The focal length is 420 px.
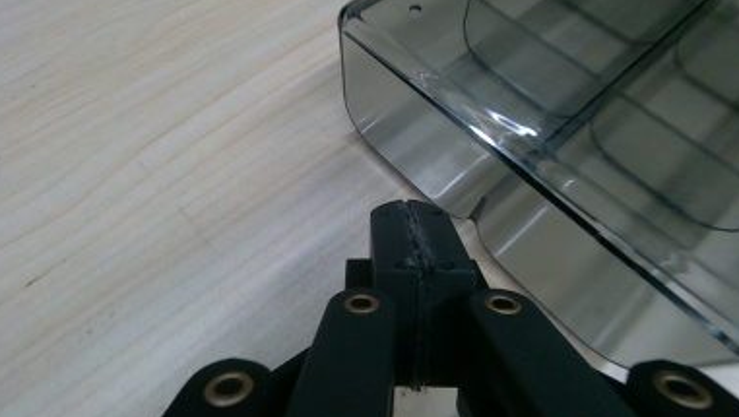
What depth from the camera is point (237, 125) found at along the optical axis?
159mm

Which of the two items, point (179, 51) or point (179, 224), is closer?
point (179, 224)

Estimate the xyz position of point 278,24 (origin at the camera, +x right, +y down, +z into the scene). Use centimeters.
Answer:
(-4.0, -8.1, 18.4)

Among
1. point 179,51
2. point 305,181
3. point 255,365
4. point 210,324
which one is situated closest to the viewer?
point 255,365

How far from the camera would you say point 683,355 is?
0.122m

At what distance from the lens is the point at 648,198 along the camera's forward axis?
14.6 centimetres

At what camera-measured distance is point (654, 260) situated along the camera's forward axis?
0.136 meters

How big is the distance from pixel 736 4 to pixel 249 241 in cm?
24.0

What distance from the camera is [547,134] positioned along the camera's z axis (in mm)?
159

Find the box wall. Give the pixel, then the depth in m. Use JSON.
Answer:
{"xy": [501, 185], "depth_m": 0.148}

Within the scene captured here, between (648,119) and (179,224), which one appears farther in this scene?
(648,119)

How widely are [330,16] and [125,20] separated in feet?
0.297

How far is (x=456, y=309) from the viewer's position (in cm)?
7.8

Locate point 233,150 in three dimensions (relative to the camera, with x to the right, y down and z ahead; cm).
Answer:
(-4.9, -2.1, 15.3)

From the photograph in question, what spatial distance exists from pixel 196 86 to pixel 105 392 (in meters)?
0.113

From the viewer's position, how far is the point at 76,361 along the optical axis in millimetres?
119

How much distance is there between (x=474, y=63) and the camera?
0.574 feet

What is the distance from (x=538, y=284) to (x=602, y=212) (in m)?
0.037
